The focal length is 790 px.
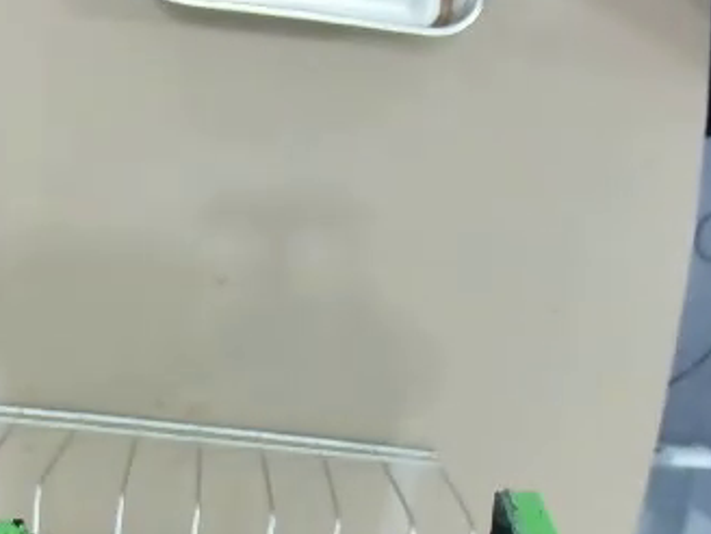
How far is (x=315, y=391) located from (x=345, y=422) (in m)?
0.027

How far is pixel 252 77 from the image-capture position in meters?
0.446

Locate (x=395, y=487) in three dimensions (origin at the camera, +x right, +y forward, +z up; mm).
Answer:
(26, 480, -137)

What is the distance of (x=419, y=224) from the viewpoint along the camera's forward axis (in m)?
0.470

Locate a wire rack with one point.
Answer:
(187, 502)

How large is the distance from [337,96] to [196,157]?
3.50 inches

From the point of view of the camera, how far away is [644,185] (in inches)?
19.43

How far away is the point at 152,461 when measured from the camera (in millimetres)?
453

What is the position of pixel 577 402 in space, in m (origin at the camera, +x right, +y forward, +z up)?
(0.147, 0.498, -0.086)

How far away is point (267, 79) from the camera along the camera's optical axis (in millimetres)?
448

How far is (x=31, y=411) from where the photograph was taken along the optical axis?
0.438 metres

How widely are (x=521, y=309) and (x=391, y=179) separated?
4.52 inches

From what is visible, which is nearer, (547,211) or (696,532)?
(547,211)

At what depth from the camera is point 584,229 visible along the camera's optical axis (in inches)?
19.23

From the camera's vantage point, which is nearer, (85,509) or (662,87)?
(85,509)

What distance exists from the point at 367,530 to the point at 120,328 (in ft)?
0.653

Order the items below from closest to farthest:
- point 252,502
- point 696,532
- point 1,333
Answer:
point 1,333 → point 252,502 → point 696,532

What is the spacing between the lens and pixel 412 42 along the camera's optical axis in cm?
46.0
